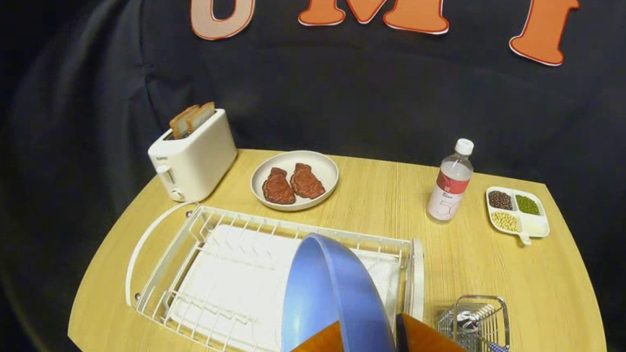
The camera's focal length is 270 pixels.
Operator: camera to the basket at 489,313 distance pls
Options: 492 mm | 1004 mm | 2045 mm | 242 mm
Robot: 242 mm
Operator: What's the length of the vector from the basket at 489,313 to the dish rack at 206,276?
Options: 290 mm | 191 mm | 441 mm | 671 mm
Robot: 441 mm
Operator: Distance from camera to the point at 168,157: does it exceed 640 mm?
Options: No | Yes
Robot: No
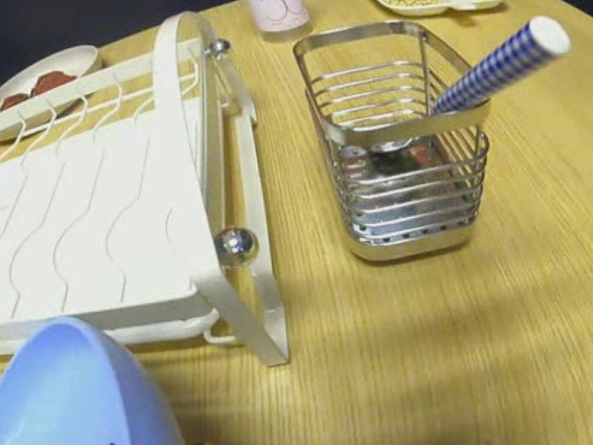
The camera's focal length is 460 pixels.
Operator: camera to the point at 378,4 distance pls
Options: 2015 mm | 962 mm | 219 mm | 459 mm
Robot: 459 mm
Operator: What's the length of the vector from the tabletop at 511,345 to the point at 346,220?
Options: 420 mm | 109 mm | 214 mm
Robot: 109 mm
Operator: Distance from camera to the tabletop at 511,345: does it exceed 400 mm?
Options: No | Yes
Robot: No
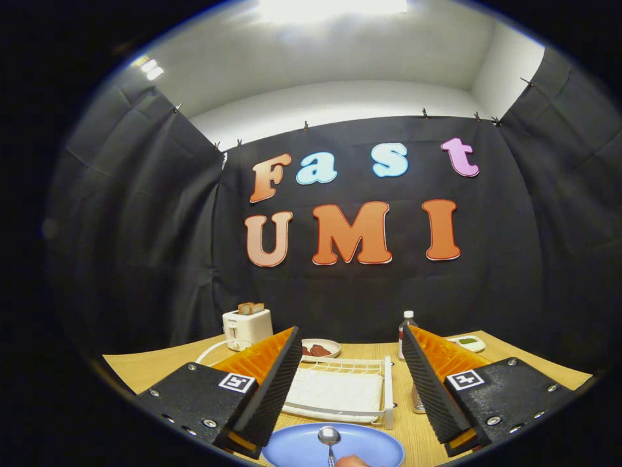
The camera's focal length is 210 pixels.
Operator: camera to the white dish rack at 344,392 distance pls
Options: 542 mm | 336 mm | 873 mm
Robot: 336 mm
Operator: What's the length of the vector from the white dish rack at 344,392 to the toaster at 245,327?
Options: 377 mm | 200 mm
Robot: 377 mm
Operator: Distance from camera to the toaster at 245,327: does it exceed 1000 mm?
Options: Yes | No
Robot: No
